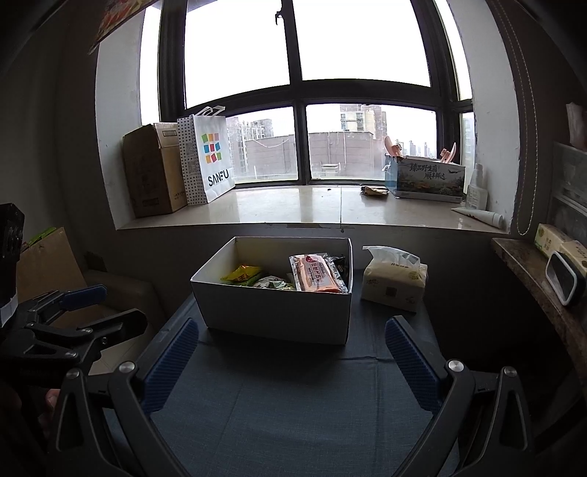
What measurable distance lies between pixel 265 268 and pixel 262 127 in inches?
32.15

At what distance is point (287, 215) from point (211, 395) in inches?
20.05

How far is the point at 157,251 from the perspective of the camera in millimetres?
757

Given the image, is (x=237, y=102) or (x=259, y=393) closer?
(x=259, y=393)

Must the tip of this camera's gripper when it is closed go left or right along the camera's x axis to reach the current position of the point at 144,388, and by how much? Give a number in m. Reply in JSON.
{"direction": "left", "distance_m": 0.051}

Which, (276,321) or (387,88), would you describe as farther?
(387,88)

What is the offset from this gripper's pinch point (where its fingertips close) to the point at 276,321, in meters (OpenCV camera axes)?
(-0.024, 0.082, 0.256)

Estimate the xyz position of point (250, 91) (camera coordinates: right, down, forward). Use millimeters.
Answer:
(-196, -820, 916)

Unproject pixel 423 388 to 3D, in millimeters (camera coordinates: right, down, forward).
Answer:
(52, 52, 64)

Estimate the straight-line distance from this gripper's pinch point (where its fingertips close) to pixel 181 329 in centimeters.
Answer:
6.4

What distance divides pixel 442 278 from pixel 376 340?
34.7 centimetres

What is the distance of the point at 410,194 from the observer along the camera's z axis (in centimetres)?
75.5

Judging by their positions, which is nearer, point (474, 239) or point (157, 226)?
point (474, 239)

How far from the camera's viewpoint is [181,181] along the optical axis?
869 millimetres

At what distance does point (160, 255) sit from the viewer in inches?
30.02

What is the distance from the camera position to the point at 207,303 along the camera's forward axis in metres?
0.41

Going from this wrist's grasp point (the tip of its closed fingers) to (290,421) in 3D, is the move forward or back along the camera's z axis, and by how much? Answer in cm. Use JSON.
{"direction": "forward", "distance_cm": 12.9}

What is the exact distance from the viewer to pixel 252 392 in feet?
1.01

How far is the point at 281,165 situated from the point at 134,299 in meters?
0.96

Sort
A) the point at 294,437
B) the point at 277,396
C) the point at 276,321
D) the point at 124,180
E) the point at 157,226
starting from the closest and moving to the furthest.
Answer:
the point at 294,437
the point at 277,396
the point at 276,321
the point at 157,226
the point at 124,180

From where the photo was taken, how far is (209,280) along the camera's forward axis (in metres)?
0.46

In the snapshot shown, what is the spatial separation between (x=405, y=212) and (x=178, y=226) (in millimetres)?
726

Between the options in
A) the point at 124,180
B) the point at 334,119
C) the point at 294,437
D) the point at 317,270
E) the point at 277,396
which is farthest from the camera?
the point at 334,119

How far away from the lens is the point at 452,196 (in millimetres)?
709

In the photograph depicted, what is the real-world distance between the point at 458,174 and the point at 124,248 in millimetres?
1432

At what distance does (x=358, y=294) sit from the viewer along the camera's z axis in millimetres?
504

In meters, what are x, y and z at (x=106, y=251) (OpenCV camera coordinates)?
(-0.925, -0.012, 0.867)
